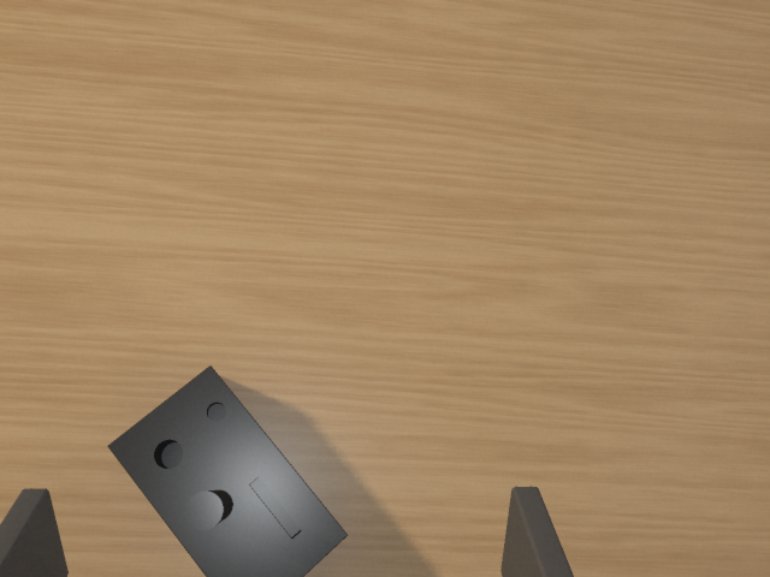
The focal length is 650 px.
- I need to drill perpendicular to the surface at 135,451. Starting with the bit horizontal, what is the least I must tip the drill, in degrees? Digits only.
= 90
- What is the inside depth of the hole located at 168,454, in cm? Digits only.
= 2.2
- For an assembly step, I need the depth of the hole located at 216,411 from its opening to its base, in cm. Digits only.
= 0.7
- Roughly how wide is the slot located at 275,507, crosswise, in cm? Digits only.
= 0.6
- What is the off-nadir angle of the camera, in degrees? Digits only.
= 19
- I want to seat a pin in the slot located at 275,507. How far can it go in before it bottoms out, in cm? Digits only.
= 1.1
